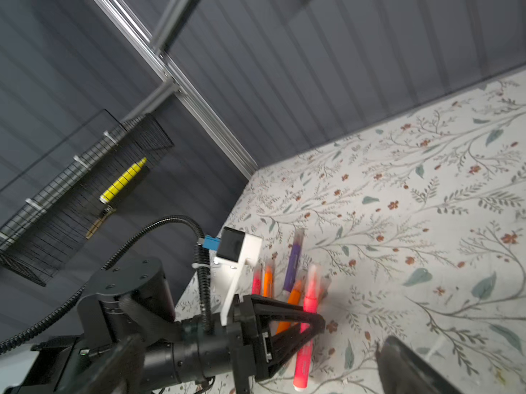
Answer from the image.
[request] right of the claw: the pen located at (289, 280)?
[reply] Yes.
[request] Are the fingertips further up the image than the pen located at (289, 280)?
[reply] No.
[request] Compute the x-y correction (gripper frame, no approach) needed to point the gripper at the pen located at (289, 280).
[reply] 41 mm to the right, then 190 mm down.
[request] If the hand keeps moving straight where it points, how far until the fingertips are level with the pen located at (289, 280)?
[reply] 257 mm.
